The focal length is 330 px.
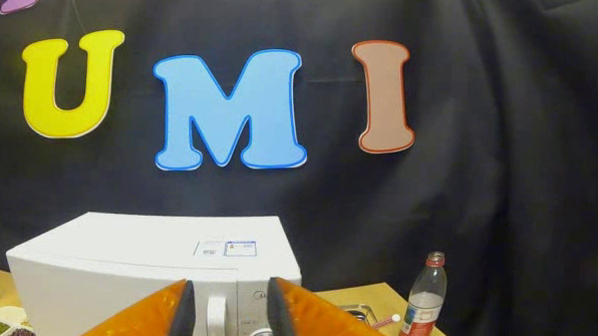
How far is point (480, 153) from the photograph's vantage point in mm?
725

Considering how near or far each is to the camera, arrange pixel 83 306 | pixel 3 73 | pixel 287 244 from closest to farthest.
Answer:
pixel 83 306, pixel 287 244, pixel 3 73

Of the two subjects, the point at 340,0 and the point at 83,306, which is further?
the point at 340,0

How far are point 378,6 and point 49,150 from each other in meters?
0.90

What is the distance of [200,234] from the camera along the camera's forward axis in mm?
472

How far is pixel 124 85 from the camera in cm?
63.8

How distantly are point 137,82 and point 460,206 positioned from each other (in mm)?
818

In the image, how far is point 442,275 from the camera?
1.453ft

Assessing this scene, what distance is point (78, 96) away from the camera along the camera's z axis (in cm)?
62.0

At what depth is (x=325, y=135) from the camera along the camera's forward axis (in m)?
0.70

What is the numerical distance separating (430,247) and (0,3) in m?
1.45

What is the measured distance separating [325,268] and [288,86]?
1.523 feet

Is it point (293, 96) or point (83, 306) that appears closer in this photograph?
point (83, 306)

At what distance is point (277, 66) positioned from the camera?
2.232ft

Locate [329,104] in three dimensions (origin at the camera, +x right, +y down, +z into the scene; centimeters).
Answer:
(6.9, -15.4, 69.7)

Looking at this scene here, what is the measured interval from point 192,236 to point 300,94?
40.9 cm

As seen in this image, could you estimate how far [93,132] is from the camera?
629 millimetres

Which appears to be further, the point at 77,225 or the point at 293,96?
the point at 293,96

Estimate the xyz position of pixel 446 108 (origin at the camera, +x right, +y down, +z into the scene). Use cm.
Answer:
(36.4, -15.5, 73.0)

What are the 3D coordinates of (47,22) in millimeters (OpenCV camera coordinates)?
(-648, -447, 600)

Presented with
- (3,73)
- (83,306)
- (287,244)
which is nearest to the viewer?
(83,306)

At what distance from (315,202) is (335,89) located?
28.0cm

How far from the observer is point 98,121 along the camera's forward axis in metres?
0.63
